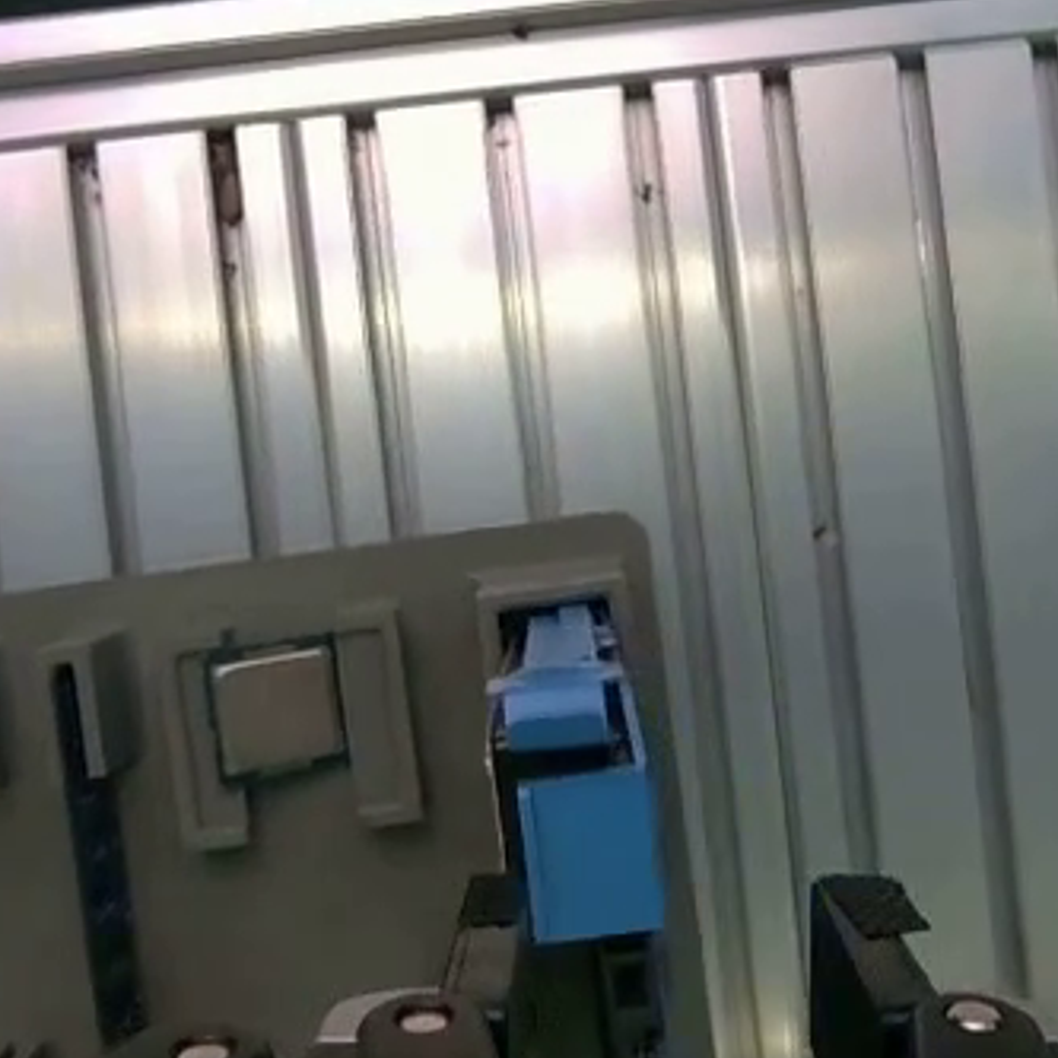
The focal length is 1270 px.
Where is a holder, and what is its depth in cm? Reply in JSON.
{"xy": [33, 621], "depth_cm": 34.6}
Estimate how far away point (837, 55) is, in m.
0.36
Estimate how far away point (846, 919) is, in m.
0.14
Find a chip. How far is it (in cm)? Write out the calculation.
Location: (274, 706)
Opposite edges: (269, 648), (285, 771)
Size in pixels = √((285 - 269)² + (771 - 648)²) = 124 px
True size ≈ 3.3 cm
Depth = focal length × true size / size in pixels = 1270 × 3.3 / 124 = 33.8 cm
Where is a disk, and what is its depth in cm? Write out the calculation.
Location: (586, 843)
Opposite edges: (581, 774), (597, 939)
Size in pixels = √((597 - 581)² + (939 - 774)²) = 166 px
True size ≈ 2.6 cm
Depth = focal length × true size / size in pixels = 1270 × 2.6 / 166 = 19.9 cm
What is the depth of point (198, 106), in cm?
35.6
